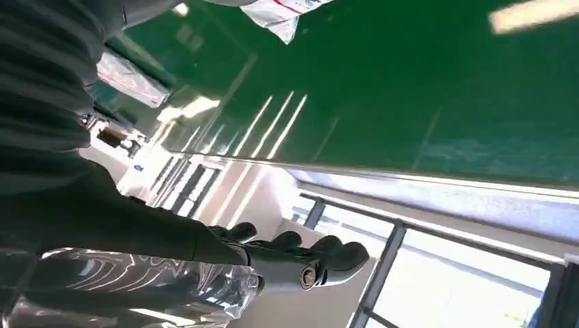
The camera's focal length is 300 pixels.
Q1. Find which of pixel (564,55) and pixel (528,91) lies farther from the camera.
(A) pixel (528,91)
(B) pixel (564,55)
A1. (A) pixel (528,91)

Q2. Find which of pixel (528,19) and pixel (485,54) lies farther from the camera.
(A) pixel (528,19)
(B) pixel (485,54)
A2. (B) pixel (485,54)

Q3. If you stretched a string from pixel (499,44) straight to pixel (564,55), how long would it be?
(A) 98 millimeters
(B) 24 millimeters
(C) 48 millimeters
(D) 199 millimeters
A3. (C) 48 millimeters

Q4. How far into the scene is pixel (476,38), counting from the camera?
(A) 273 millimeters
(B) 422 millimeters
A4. (A) 273 millimeters

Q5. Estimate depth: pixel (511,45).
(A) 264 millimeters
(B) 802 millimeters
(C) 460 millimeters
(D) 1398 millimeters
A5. (A) 264 millimeters

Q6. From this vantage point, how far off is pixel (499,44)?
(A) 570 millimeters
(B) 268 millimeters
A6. (B) 268 millimeters

